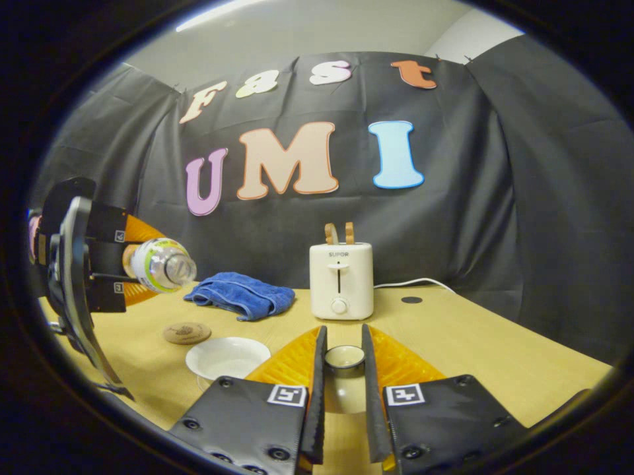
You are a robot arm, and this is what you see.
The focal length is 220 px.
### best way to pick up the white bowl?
Pinch it gently by the rim and keep it level as you lift.

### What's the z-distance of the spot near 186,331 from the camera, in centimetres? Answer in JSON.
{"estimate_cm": 30.2}

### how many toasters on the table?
Just one

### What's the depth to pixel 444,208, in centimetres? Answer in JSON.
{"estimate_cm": 62.4}

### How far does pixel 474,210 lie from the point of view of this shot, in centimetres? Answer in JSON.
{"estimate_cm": 59.9}

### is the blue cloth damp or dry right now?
I can't tell from the photo whether the blue cloth is damp or dry.

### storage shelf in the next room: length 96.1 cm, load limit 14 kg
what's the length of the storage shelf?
The storage shelf is 96.1 cm long.

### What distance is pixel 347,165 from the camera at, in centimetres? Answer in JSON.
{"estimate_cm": 71.5}

